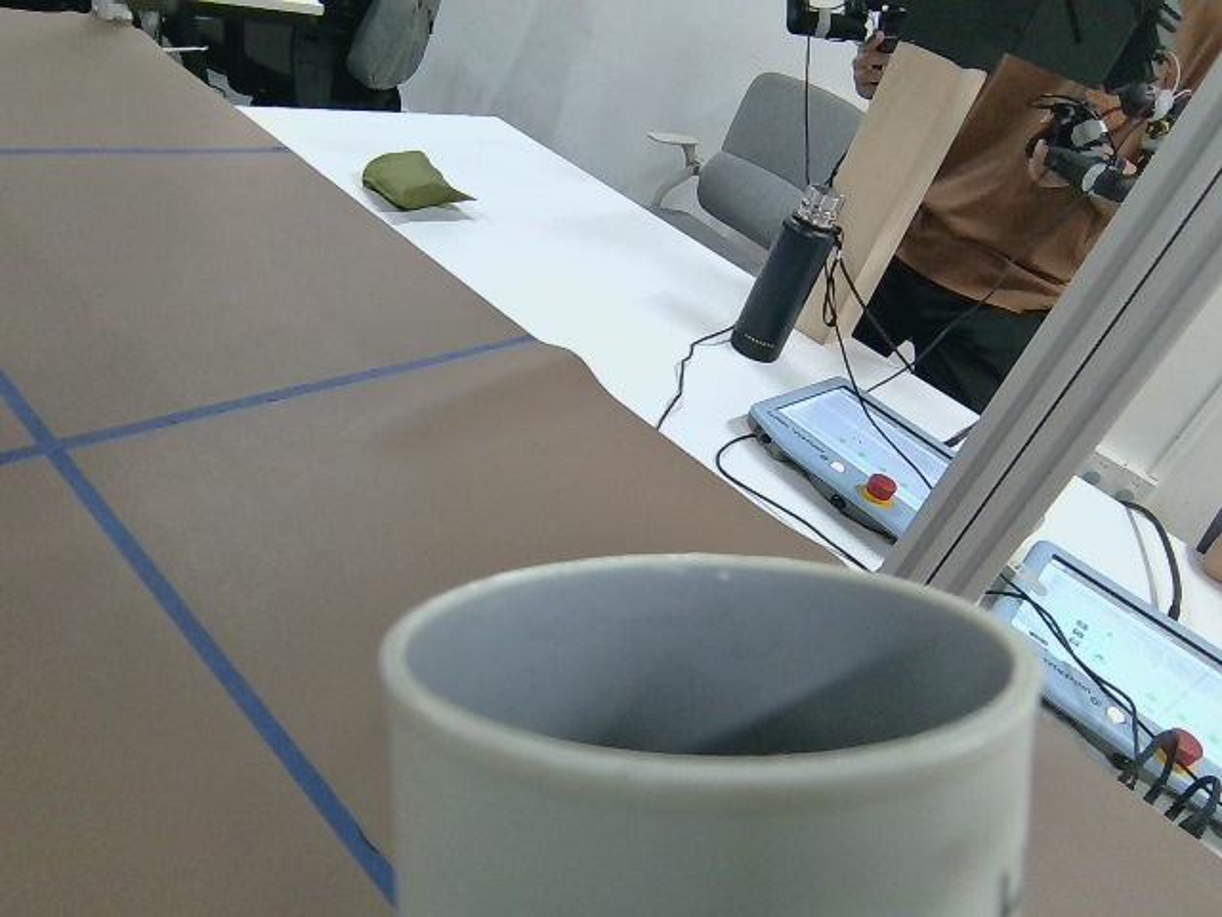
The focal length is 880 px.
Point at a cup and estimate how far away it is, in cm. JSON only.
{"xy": [684, 734], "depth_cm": 15.6}
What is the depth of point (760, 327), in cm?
109.6
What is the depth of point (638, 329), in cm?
107.6
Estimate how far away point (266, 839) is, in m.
0.370
